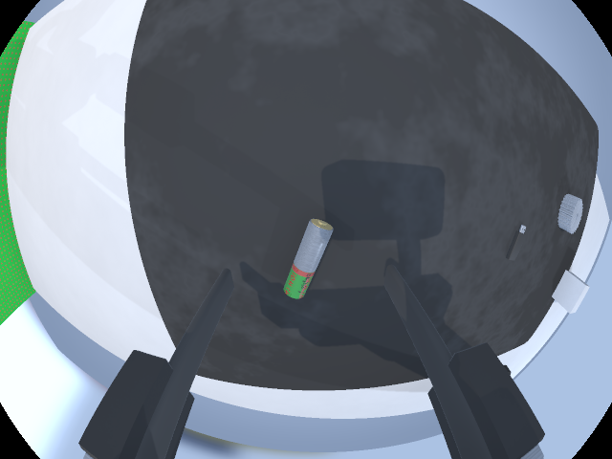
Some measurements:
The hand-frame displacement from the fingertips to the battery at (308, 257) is 0.0 cm to the left, 1.3 cm up and 0.3 cm forward.
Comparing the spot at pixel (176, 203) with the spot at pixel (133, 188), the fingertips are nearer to the spot at pixel (176, 203).
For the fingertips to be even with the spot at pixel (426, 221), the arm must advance 1.7 cm.
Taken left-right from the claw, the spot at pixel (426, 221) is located 7.8 cm to the right.
